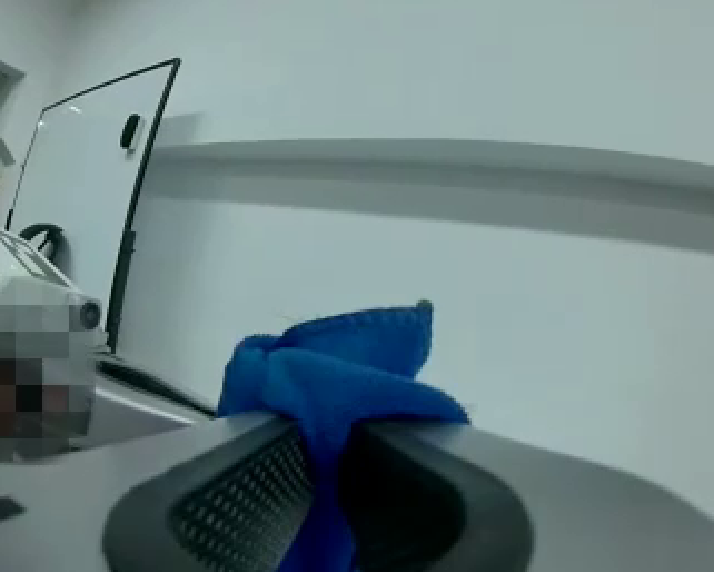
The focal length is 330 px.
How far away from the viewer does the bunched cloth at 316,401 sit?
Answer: 97 mm.
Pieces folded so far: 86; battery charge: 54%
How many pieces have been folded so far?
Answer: So far, 86 pieces have been folded.
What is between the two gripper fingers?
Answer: A blue cloth is between the two gripper fingers.
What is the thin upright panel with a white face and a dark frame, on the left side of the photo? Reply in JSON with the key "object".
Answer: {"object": "whiteboard"}
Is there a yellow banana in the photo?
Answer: No, there isn't.
